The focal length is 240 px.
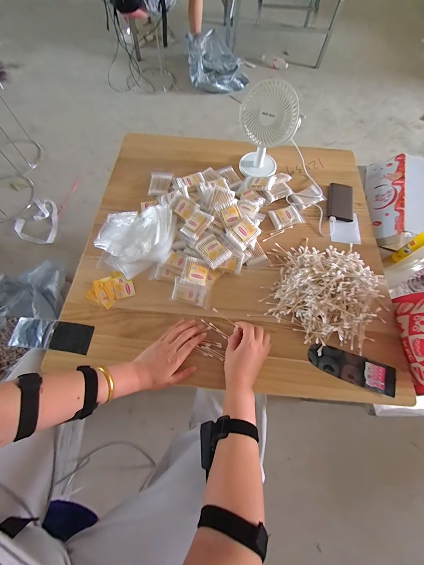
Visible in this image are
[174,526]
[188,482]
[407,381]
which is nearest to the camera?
[174,526]

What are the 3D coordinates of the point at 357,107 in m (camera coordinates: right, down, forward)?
(1.023, -1.224, 1.651)

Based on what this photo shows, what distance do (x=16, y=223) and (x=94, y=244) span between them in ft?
3.177

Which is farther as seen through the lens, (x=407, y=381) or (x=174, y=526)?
(x=407, y=381)

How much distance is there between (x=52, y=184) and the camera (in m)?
1.564

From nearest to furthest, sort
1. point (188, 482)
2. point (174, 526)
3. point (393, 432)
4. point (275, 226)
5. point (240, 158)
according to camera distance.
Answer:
point (174, 526)
point (188, 482)
point (275, 226)
point (240, 158)
point (393, 432)

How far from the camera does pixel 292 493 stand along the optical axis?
79.7cm

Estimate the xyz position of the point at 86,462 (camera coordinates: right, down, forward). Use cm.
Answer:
(-42.1, 60.2, 78.7)

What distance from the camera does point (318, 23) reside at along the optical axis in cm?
170.2

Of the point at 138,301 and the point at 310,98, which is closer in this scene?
the point at 138,301

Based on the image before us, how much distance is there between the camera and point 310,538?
0.735m

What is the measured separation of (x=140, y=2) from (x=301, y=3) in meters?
1.348

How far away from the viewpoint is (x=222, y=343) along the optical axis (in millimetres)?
512

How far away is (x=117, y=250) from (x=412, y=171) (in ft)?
3.073

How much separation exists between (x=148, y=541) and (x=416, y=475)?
42.92 inches

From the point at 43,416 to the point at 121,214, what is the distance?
485mm

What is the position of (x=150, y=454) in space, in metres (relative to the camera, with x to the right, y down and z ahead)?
(-0.216, 0.599, 0.823)

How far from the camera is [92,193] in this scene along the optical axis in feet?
4.217

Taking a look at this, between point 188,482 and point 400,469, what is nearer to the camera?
point 188,482

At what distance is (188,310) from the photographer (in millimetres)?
545

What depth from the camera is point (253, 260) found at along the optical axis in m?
0.592

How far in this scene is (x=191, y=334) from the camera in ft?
1.630

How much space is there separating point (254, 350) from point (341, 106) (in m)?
1.999
